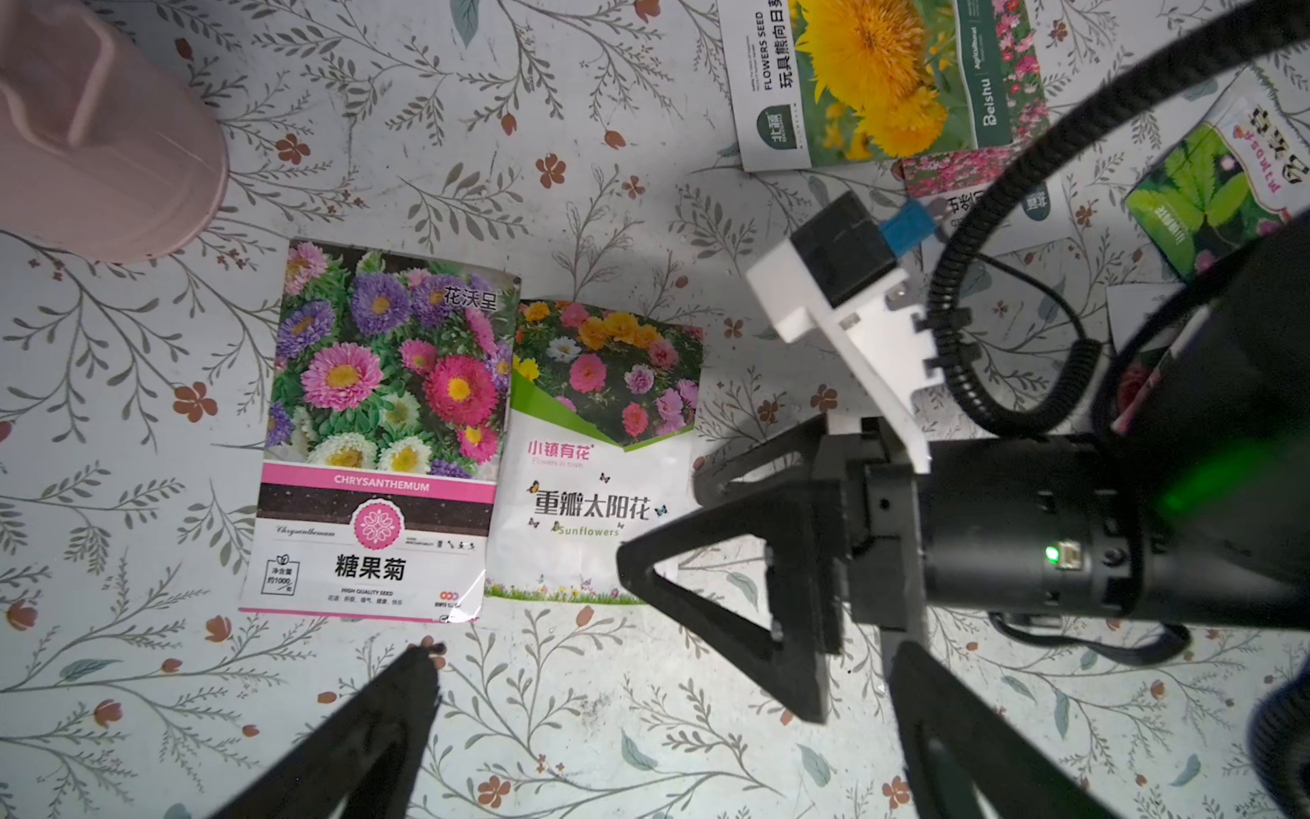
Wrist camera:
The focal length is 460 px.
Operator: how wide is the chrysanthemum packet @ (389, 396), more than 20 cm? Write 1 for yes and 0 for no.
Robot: 0
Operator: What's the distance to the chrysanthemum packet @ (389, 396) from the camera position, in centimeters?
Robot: 23.8 cm
